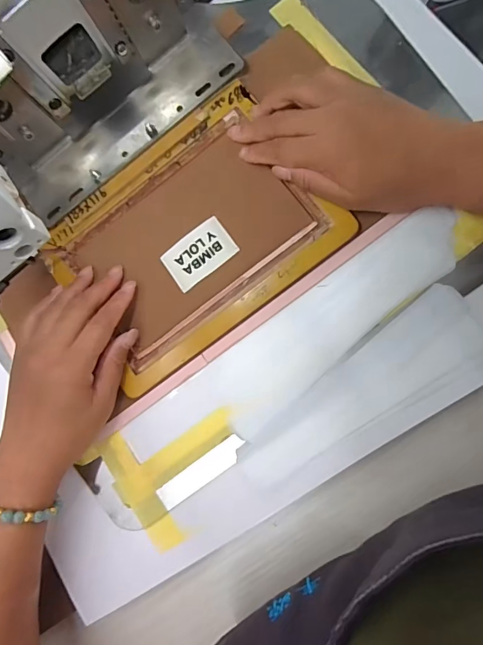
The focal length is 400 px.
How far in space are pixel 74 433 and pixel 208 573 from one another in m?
0.154

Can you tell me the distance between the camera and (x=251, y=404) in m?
0.314

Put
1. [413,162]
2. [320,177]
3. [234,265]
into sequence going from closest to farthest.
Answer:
[413,162]
[320,177]
[234,265]

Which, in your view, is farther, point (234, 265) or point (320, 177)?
point (234, 265)

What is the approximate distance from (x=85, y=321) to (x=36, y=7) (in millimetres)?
217

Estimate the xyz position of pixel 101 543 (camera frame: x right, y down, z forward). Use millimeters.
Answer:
(-116, 182, 331)

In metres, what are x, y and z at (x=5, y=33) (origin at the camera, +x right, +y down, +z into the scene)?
(-0.158, -0.194, 0.268)

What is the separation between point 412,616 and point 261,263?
0.781ft

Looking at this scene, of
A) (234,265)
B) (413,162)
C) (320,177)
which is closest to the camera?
(413,162)

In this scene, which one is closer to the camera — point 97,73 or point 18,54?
point 18,54

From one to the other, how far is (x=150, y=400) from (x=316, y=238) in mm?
186

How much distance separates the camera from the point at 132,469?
1.074ft

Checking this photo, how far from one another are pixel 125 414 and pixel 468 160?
0.311 m

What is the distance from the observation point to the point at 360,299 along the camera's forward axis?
305 millimetres

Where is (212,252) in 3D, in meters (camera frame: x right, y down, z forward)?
(-0.024, -0.057, 0.329)

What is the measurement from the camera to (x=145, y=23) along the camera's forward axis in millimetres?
312

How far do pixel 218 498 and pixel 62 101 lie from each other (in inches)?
13.55

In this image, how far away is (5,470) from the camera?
0.947ft

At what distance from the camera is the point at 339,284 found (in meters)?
0.309

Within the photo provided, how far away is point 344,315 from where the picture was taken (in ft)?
1.006

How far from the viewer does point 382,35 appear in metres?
0.325

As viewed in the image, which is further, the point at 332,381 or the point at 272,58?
the point at 272,58

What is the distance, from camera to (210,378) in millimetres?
322
